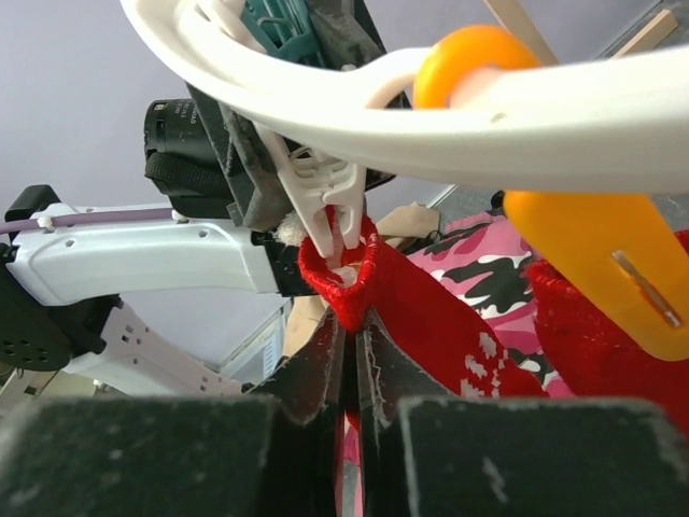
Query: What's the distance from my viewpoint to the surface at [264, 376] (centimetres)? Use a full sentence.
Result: Relative to the camera, the surface at [264, 376] sits at a depth of 80.6 cm.
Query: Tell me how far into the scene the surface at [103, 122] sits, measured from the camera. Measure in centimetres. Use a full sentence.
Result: From where the picture was taken, the surface at [103, 122] is about 63.7 cm away.
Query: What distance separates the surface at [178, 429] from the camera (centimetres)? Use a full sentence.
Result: In camera coordinates, the surface at [178, 429] has a depth of 3.3 cm.
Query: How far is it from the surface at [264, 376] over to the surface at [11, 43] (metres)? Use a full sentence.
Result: The Euclidean distance from the surface at [264, 376] to the surface at [11, 43] measures 0.583 m.
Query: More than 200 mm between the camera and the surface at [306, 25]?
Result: No.
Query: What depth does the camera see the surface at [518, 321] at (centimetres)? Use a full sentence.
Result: The depth of the surface at [518, 321] is 44.6 cm.
